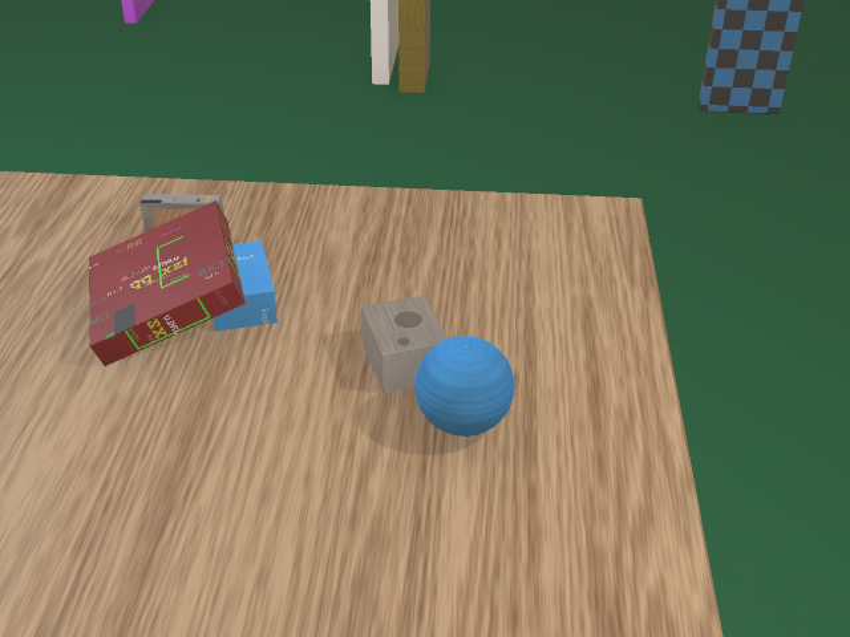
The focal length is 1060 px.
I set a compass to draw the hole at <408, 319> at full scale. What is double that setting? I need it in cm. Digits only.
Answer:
2.1
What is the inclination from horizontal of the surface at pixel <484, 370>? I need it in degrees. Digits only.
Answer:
37
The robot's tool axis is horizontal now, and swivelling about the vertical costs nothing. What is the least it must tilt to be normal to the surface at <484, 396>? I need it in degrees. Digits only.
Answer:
25
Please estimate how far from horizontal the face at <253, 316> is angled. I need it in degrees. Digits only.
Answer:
90
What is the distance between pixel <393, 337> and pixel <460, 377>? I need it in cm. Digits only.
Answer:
8.9
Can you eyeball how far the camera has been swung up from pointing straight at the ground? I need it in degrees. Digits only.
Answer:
54
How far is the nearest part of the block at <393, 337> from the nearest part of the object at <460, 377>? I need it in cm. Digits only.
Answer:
1.3
